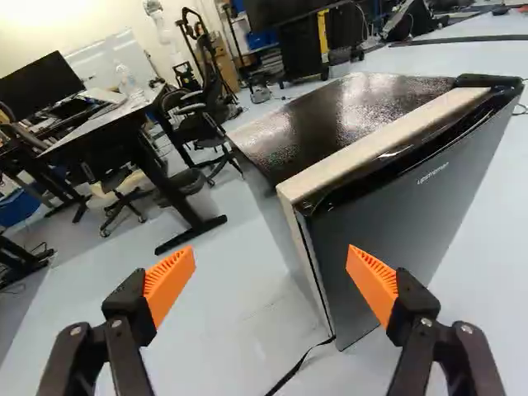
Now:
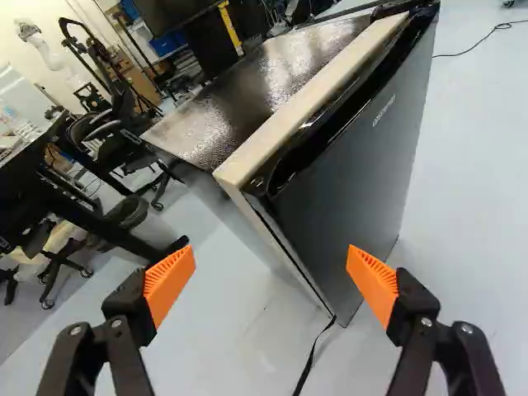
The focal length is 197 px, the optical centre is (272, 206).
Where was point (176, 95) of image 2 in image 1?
[254, 87]
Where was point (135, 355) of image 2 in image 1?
on the gripper
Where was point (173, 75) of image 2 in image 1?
[257, 69]
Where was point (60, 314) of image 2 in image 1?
[109, 246]
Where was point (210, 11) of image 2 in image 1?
[309, 17]
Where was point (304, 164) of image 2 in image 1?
[346, 201]
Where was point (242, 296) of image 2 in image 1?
[257, 286]
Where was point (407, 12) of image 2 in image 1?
[488, 88]
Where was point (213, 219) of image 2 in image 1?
[252, 209]
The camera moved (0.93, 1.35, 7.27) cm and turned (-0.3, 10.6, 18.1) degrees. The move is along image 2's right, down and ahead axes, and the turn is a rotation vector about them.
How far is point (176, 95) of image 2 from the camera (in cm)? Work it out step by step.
In image 1: (254, 87)
Lens distortion: small
Corrected for the turn = (254, 87) rotated by (0.3, -10.6, -18.1) degrees = (178, 97)
Disparity in x = 178 - 176 = 2 px, too small to triangulate
Estimated depth: about 385.2 cm
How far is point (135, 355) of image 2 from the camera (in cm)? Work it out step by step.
In image 1: it moves with the camera, so can't triangulate
Estimated depth: about 8.7 cm
